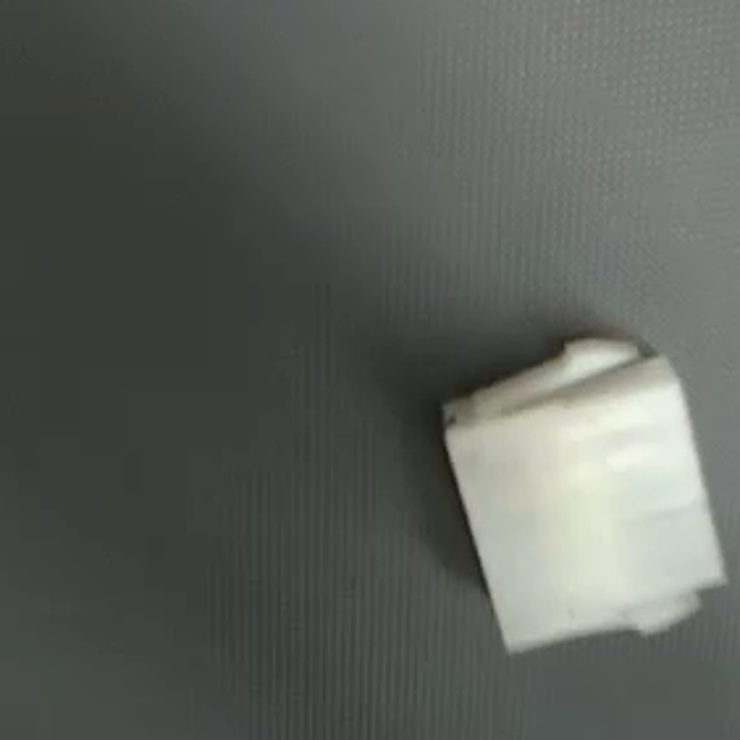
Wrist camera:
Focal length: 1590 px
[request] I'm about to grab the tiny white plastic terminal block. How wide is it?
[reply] Something like 0.025 m.
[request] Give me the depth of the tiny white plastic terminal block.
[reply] About 0.165 m from the camera.
